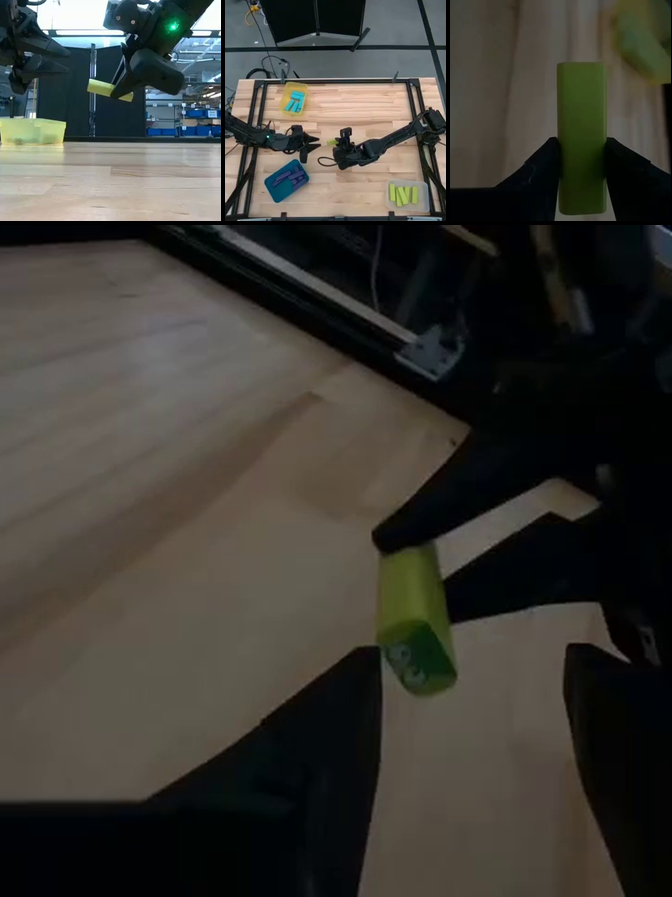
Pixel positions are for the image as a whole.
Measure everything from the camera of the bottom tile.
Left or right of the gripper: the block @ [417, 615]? left
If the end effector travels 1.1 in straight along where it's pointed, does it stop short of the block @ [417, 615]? yep
